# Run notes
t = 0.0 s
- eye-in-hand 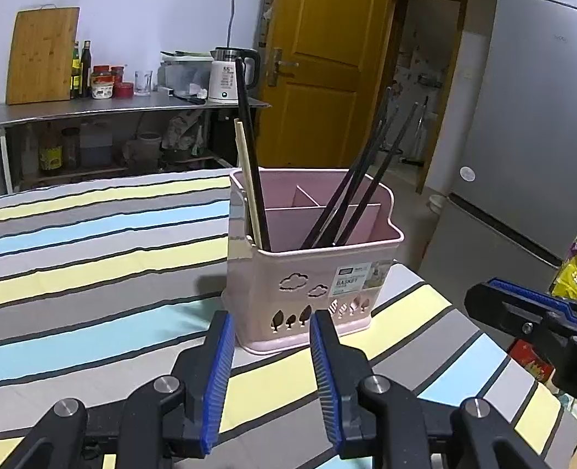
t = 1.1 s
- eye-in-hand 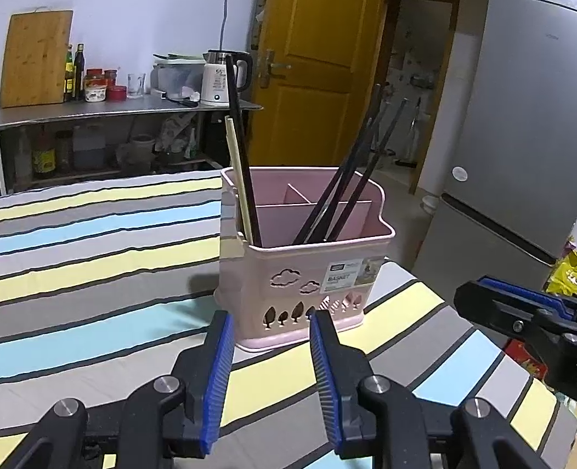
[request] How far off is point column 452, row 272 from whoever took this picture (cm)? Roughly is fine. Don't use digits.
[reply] One hundred fourteen centimetres.
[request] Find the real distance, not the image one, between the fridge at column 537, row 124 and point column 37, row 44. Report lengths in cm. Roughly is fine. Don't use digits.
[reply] One hundred ninety-two centimetres.
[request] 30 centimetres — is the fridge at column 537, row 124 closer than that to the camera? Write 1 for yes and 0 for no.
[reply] 0
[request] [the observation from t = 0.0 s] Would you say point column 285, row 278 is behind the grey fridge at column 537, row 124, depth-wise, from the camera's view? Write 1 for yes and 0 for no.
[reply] 0
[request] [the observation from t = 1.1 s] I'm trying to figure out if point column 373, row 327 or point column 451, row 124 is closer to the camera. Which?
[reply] Point column 373, row 327.
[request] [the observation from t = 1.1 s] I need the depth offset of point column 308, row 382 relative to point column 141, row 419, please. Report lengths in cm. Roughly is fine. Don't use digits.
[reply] Twenty-one centimetres.
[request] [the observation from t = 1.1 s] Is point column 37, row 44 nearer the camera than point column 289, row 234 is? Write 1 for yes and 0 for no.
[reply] 0
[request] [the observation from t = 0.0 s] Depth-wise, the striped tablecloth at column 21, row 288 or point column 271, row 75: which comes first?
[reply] The striped tablecloth at column 21, row 288.
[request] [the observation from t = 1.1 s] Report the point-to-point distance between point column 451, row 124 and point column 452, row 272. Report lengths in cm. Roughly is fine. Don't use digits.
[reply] Two hundred six centimetres.
